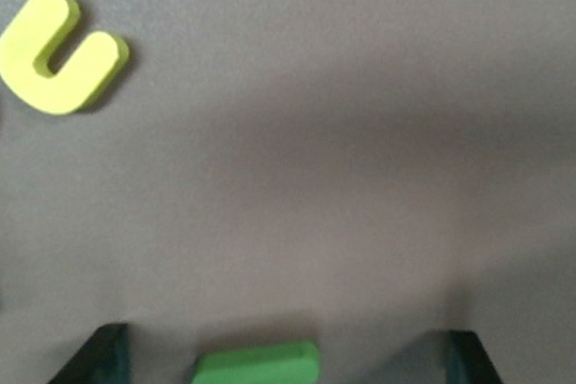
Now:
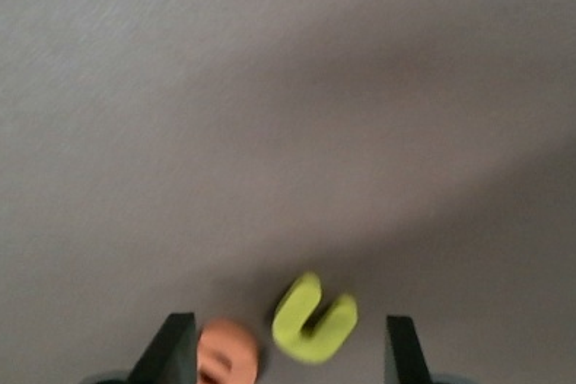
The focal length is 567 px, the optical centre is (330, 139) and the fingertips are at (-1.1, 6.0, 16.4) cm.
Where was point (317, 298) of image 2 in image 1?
[65, 13]
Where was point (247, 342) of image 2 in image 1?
out of view
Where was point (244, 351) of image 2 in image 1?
out of view
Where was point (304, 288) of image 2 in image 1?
out of view
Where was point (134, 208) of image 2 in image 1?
out of view
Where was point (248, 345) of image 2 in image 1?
out of view
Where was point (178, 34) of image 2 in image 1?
out of view
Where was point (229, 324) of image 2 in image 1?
out of view
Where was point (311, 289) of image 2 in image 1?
out of view
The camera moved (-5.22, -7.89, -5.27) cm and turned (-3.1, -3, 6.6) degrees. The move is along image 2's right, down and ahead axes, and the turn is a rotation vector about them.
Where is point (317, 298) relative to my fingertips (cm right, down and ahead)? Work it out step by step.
In image 1: (65, 13)
Lens distortion: small
Without the rotation = (65, 13) rotated by (3.1, 3, -6.6) degrees = (83, 13)
Disparity in y = 13 - 298 = -285 px
Pixels from centre = 13 - 139 = -126 px
Depth = (focal length * move down - pixels from centre * move ahead) / disparity = (567 * (-7.89) - (-126) * (-5.27)) / (-285) = (-4473.63 - 664.02) / (-285) = -5137.65 / (-285) = 18.0 cm
Right of the camera = (x - centre x) * depth / focal length = (317 - 330) * 18.0 / 567 = -0.4 cm
Down from the camera = (y - centre y) * depth / focal length = (298 - 139) * 18.0 / 567 = 5.0 cm
From the fingertips = (right, down, depth) - fingertips = (-0.4, 5.0, 18.0) - (-1.1, 6.0, 16.4) = (0.7, -1.0, 1.6) cm
Between the fingers? no
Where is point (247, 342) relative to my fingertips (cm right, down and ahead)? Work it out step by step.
In image 1: out of view, so can't triangulate
Estimated depth: about 18.5 cm
Right of the camera = (x - centre x) * depth / focal length = (247 - 330) * 18.5 / 567 = -2.7 cm
Down from the camera = (y - centre y) * depth / focal length = (342 - 139) * 18.5 / 567 = 6.6 cm
From the fingertips = (right, down, depth) - fingertips = (-2.7, 6.6, 18.5) - (-1.1, 6.0, 16.4) = (-1.6, 0.6, 2.1) cm
Between the fingers? no
